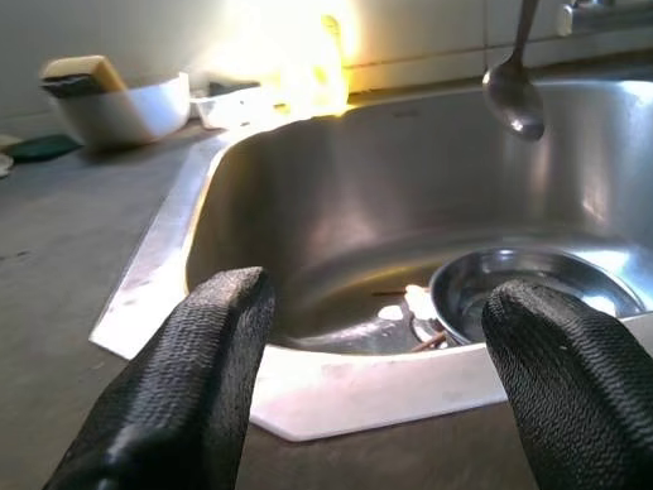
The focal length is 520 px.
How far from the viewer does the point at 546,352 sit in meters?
0.08

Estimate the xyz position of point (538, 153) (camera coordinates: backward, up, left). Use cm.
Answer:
(-54.9, 9.9, -23.0)

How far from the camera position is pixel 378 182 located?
58.1 centimetres

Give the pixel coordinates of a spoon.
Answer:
(514, 82)

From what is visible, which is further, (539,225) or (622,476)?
(539,225)

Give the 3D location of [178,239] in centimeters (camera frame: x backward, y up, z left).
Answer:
(-27.4, 0.3, 7.7)

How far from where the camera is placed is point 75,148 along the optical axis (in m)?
0.54

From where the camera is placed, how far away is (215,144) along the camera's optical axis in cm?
47.3

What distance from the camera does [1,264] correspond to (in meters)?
0.28

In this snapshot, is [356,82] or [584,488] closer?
[584,488]

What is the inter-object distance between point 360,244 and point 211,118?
0.21 metres

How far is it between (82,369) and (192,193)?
0.19m

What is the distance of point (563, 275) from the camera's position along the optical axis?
43.5cm

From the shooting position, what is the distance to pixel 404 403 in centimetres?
13.4

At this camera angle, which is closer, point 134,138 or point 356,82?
point 134,138

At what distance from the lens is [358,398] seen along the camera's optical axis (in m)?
0.14

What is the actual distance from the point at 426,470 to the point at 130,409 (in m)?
0.08

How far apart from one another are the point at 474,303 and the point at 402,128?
0.23 m
